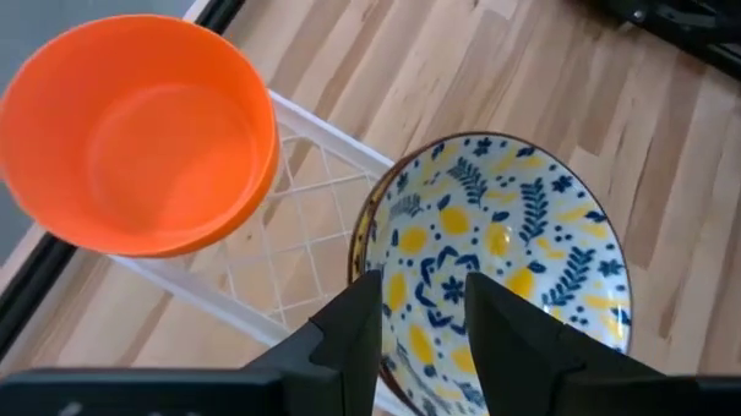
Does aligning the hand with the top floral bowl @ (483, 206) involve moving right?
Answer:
yep
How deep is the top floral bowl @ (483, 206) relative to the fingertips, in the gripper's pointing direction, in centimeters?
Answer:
That'd be 8.9 centimeters.
